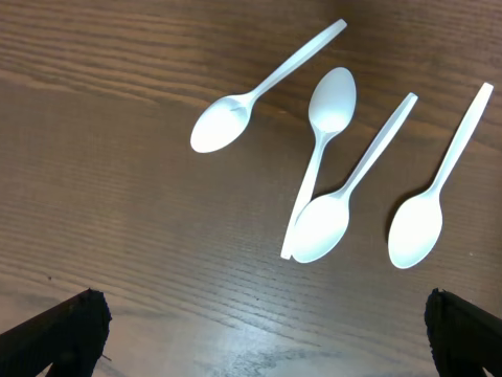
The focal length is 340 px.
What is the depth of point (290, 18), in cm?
29.7
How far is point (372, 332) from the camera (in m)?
0.281
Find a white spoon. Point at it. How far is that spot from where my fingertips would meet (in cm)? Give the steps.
Where the fingertips would meet: pixel (259, 309), depth: about 9.5 cm
White spoon: pixel (321, 224), depth: about 27.8 cm
Forward = object depth - fingertip depth = 27.8 - 9.5 = 18.3 cm
Right of the fingertips: about 4.9 cm
Down from the fingertips: about -0.5 cm
Straight-line distance = sqrt(forward^2 + right^2 + down^2) = sqrt(18.3^2 + 4.9^2 + (-0.5)^2) = 19.0 cm
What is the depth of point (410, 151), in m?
0.283
